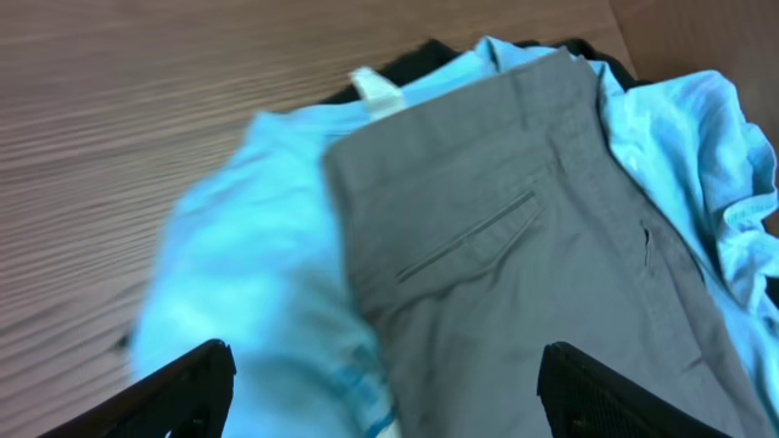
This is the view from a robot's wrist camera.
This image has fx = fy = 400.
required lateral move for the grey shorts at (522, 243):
right
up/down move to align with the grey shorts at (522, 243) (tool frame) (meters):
0.066 down
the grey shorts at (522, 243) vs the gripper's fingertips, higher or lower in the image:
higher
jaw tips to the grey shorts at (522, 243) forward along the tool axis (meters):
0.183
